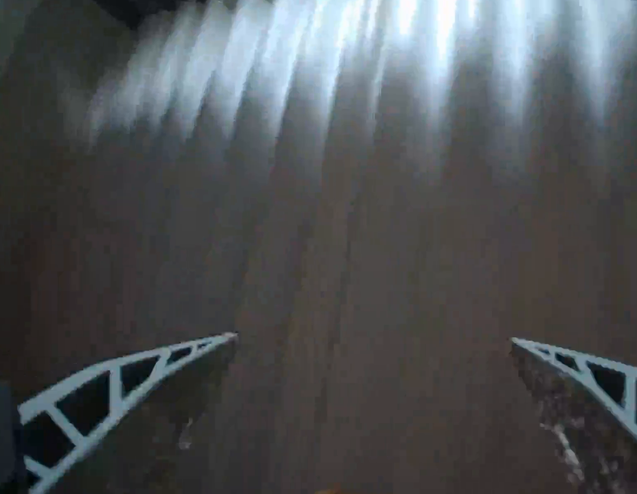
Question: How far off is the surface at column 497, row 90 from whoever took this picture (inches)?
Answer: 42.6 inches

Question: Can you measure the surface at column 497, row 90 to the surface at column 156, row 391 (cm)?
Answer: 124.3 centimeters

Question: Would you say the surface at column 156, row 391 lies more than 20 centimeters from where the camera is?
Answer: No

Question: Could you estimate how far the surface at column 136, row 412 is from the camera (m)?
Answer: 0.076 meters

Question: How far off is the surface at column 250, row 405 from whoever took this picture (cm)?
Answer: 118.6 centimeters

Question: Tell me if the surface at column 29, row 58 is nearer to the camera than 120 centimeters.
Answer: No

